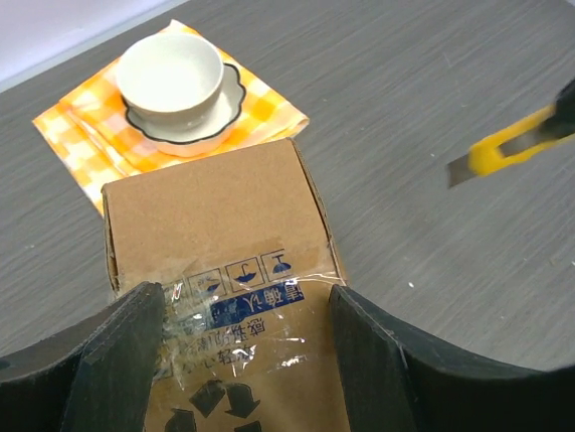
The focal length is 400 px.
**Question:** Find: distance between gripper tips and the yellow utility knife.
**Answer:** approx 201 millimeters

